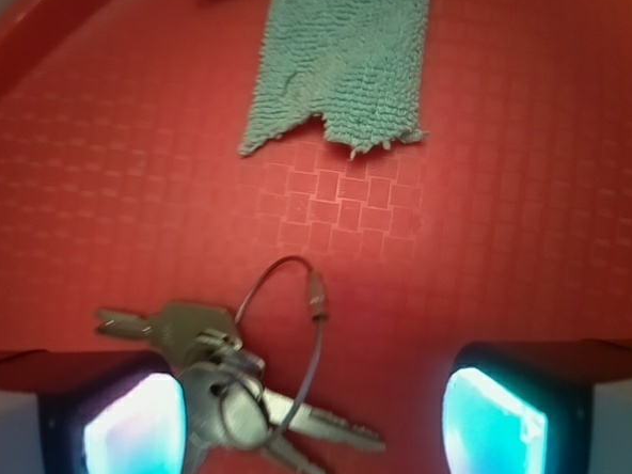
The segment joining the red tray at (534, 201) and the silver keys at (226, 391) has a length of 0.113 meters.
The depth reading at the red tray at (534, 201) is 0.112 meters.
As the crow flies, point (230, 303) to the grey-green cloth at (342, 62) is 0.083 meters.
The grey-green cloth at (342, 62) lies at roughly 0.105 meters from the camera.
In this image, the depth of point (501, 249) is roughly 0.112 meters.
